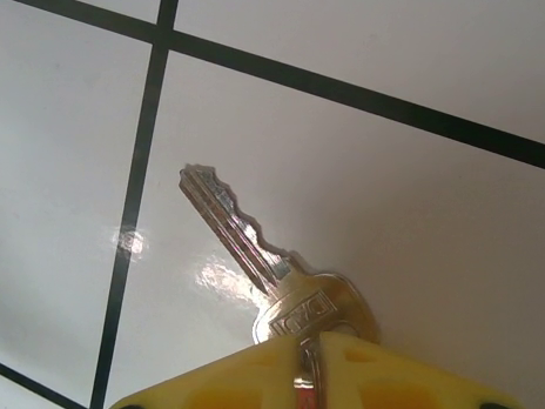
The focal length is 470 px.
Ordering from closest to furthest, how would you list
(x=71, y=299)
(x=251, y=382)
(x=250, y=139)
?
(x=251, y=382) < (x=250, y=139) < (x=71, y=299)

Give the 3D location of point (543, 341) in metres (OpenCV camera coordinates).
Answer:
(0.050, 0.025, 0.084)

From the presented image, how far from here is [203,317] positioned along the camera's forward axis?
108mm

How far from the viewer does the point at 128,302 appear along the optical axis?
0.114 meters

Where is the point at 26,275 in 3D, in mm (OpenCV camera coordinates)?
(-63, 18, 123)

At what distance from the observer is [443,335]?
9.0cm

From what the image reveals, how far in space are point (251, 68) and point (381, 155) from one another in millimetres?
30

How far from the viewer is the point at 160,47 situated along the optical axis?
9.5 centimetres

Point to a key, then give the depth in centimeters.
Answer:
(256, 249), 9.9 centimeters

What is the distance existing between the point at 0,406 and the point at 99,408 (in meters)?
0.035

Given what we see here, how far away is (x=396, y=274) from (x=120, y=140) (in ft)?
0.215

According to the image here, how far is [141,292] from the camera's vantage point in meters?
0.112

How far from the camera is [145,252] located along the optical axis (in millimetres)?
109

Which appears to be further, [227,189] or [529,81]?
[227,189]

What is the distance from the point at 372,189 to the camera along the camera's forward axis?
3.44 inches

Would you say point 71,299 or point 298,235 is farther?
point 71,299

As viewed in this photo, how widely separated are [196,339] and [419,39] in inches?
3.17

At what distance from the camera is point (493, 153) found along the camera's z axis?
0.078 metres
